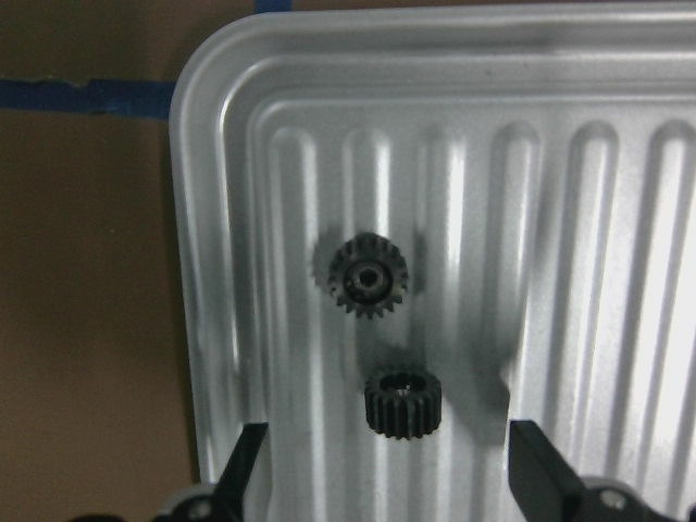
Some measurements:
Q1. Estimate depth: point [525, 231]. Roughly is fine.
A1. 14 centimetres

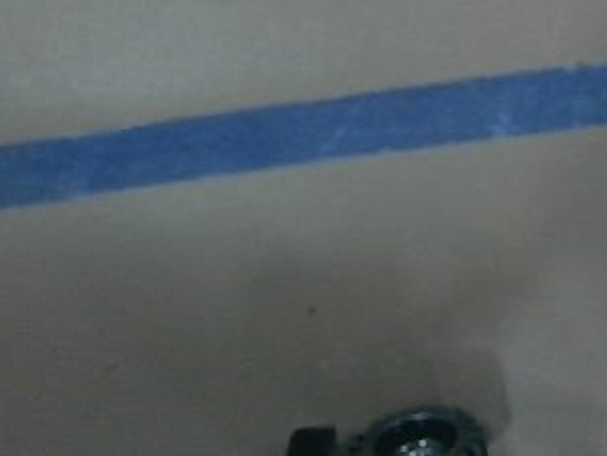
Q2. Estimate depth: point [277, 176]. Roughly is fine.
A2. 15 centimetres

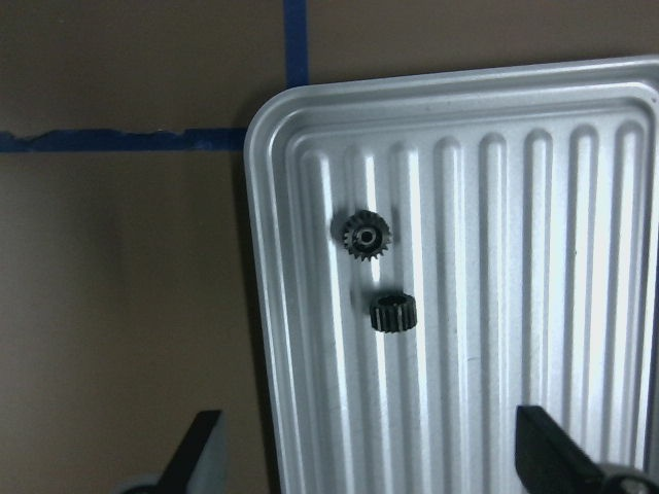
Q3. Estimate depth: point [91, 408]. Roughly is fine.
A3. 25 centimetres

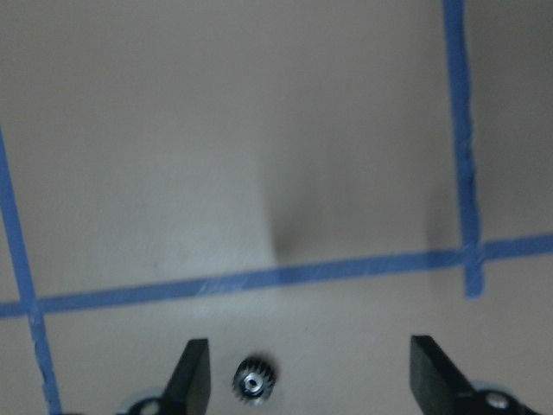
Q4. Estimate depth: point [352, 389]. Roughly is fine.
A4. 21 centimetres

